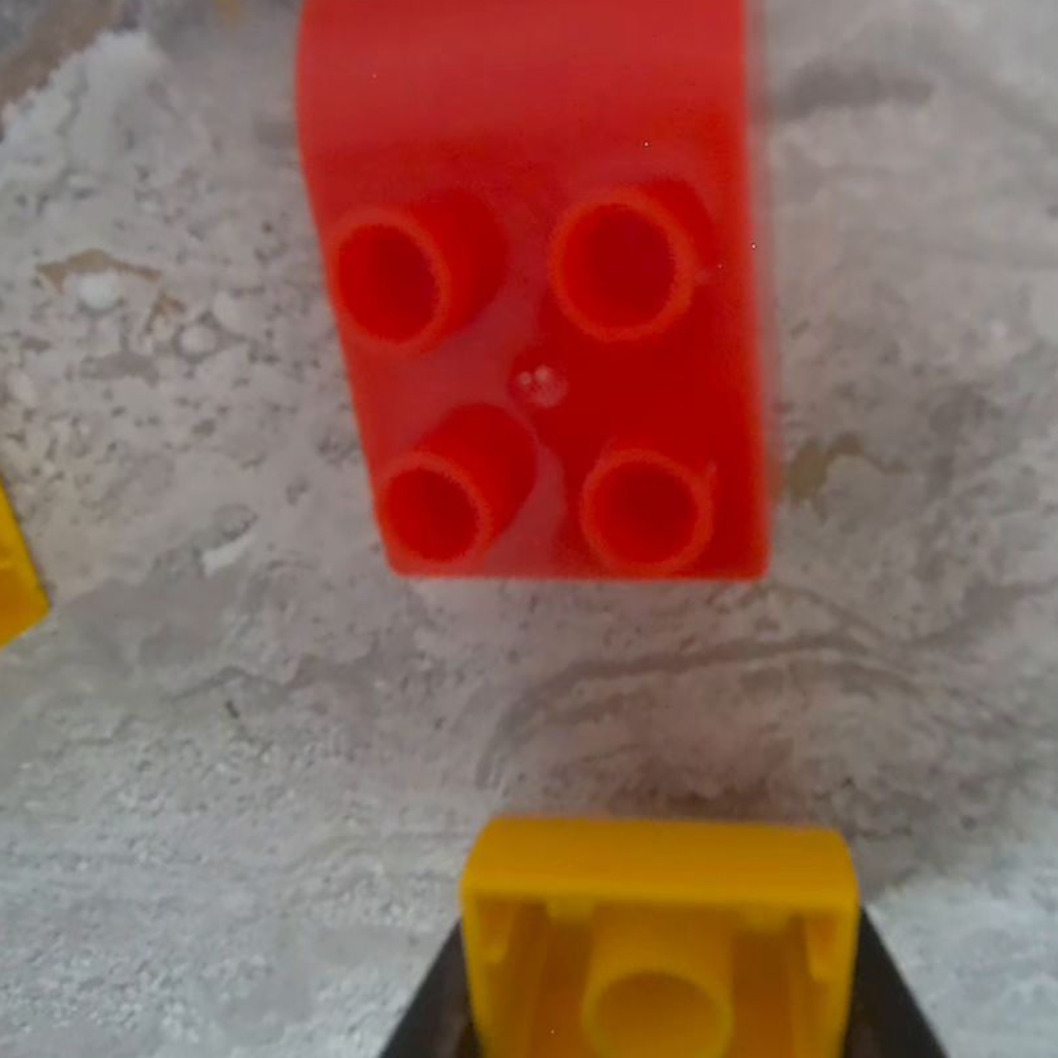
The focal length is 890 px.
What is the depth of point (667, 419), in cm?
6.3
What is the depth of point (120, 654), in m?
0.110
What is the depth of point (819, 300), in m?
0.079
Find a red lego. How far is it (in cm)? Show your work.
Location: (542, 292)
Opposite edges: (319, 240), (763, 220)
Size in pixels = sqrt((763 - 319)^2 + (240 - 220)^2) = 444 px
True size: about 2.9 cm
Depth = focal length * true size / size in pixels = 890 * 2.9 / 444 = 5.8 cm
